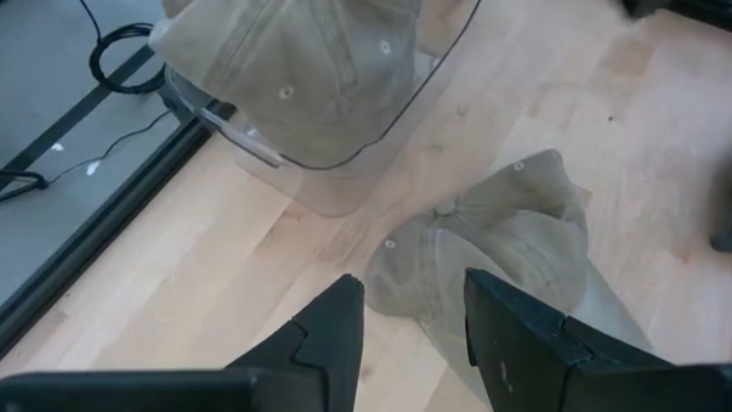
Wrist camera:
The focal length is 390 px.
(1) For the log: distance between the tan hat @ (504, 243) and the surface at (653, 168) in inches? Round it. Number only.
Solution: 9
(2) What's the distance to the tan hat @ (504, 243) from the camera position in inches? Round it. Number only.
Solution: 11
(3) Pick the farther one: the surface at (50, 20) or the surface at (80, 164).
Solution: surface at (50, 20)
(4) Check: the surface at (172, 344) nearer than 20 in to camera?
Solution: Yes
